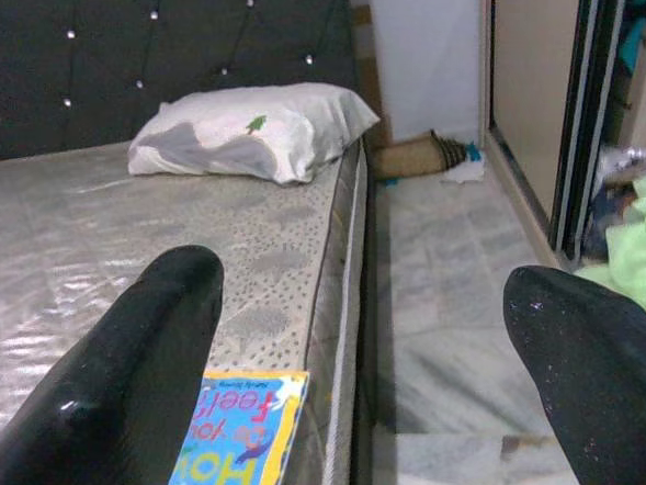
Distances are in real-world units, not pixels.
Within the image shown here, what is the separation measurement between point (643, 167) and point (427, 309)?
583 mm

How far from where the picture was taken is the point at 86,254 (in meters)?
0.978

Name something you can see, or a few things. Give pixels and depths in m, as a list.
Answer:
- colourful book [240,439]: 0.474 m

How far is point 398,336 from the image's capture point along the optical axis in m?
1.137

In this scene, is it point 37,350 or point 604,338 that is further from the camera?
point 37,350

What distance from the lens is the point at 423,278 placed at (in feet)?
4.263

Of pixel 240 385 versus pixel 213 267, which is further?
pixel 240 385

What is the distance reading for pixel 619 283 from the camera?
0.731 meters

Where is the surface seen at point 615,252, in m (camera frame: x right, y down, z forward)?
(0.485, 0.017, 0.728)

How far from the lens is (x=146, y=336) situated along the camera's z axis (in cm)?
6.8

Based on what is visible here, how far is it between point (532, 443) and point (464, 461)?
136 mm

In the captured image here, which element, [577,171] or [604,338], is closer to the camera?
[604,338]

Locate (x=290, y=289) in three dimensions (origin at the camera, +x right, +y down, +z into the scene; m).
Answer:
(-0.053, 0.076, 0.725)

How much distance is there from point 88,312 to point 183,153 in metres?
0.520

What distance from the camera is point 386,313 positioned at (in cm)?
121.3

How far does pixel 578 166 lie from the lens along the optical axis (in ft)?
3.269

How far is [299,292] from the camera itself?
713mm

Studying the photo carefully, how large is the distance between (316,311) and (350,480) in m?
0.258
